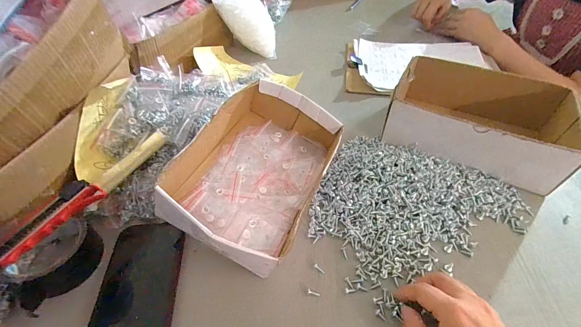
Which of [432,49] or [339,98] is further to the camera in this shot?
[432,49]

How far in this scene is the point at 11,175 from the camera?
324 millimetres

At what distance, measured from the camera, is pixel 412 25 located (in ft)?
2.725

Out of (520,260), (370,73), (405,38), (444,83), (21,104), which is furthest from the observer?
(405,38)

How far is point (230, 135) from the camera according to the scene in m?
0.461

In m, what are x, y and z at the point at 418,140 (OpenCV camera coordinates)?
(0.217, -0.039, 0.506)

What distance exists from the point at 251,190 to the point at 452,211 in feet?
0.898

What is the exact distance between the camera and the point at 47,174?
1.234ft

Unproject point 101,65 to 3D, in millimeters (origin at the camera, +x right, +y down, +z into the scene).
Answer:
(-275, -142, 435)

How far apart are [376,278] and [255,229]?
0.499 feet

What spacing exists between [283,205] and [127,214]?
214 millimetres

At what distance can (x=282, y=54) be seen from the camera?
760 mm

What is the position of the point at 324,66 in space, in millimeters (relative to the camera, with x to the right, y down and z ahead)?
(82, -232, 716)

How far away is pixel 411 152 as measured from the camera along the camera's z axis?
17.95 inches

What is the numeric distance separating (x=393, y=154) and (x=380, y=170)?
0.042 m

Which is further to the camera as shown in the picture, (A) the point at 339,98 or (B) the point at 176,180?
(A) the point at 339,98

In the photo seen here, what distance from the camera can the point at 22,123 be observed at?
33.6 cm

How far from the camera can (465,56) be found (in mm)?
720

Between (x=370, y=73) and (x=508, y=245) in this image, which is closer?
(x=508, y=245)

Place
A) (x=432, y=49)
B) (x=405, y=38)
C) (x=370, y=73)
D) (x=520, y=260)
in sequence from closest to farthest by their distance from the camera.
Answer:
(x=520, y=260) → (x=370, y=73) → (x=432, y=49) → (x=405, y=38)

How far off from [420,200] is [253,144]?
250 millimetres

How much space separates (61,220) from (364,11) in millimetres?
961

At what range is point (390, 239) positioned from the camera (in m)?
0.379
